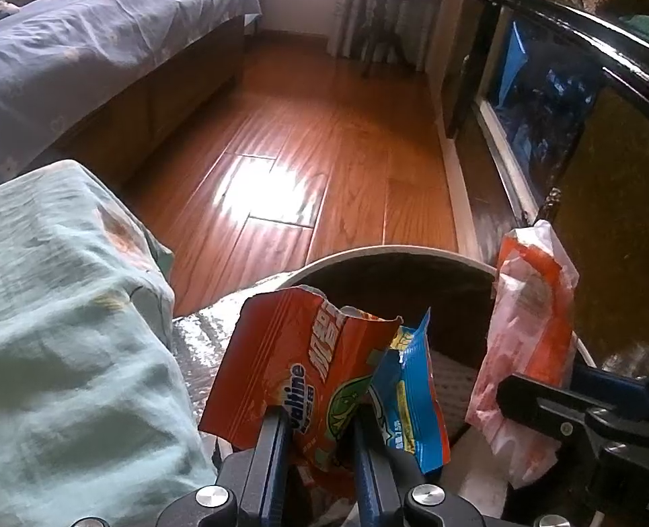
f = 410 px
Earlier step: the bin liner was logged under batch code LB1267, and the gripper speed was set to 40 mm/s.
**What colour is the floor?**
The floor is a reddish brown.

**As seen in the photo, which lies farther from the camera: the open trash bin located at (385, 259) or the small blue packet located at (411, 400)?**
The open trash bin

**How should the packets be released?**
Open the gripper above the bin.

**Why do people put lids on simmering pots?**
To keep heat and moisture in.

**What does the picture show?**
Black grippers hold empty snack packets over an open bin in a bedroom with a wooden floor.

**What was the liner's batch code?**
The liner's batch code was LB1267.

